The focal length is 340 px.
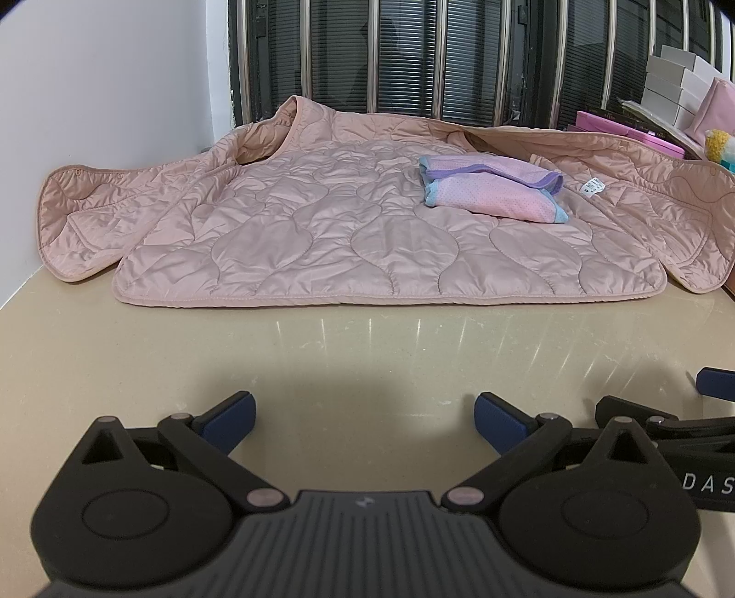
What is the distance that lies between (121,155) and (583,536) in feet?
2.16

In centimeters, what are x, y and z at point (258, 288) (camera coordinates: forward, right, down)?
(22.3, -7.3, -1.8)

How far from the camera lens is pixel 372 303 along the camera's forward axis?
0.22m

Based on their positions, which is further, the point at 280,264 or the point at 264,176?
the point at 264,176

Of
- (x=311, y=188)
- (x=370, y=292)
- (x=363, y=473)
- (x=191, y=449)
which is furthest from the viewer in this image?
(x=311, y=188)

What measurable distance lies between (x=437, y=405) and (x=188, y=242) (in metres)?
0.25

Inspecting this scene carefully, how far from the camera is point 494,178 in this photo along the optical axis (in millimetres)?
322

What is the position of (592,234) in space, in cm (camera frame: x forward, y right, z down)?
(31.5, 25.0, -9.0)

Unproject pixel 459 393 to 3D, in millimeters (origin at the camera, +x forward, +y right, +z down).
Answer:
(166, 46, 39)

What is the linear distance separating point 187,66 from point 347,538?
0.86m

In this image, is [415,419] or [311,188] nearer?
[415,419]

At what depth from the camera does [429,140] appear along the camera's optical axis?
0.60 meters

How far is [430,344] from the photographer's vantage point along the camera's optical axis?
19.4 cm

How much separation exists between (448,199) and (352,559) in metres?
0.33

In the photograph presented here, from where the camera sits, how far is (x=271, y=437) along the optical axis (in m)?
0.14

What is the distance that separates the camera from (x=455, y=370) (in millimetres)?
178

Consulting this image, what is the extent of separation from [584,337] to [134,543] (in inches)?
9.69

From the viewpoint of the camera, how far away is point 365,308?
217 millimetres

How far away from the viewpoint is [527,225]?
315 millimetres

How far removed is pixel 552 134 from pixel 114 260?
0.62 metres

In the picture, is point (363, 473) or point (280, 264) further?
point (280, 264)

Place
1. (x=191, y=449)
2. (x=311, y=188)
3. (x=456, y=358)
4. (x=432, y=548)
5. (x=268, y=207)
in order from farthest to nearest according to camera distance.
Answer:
1. (x=311, y=188)
2. (x=268, y=207)
3. (x=456, y=358)
4. (x=191, y=449)
5. (x=432, y=548)

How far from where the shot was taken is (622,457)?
69mm
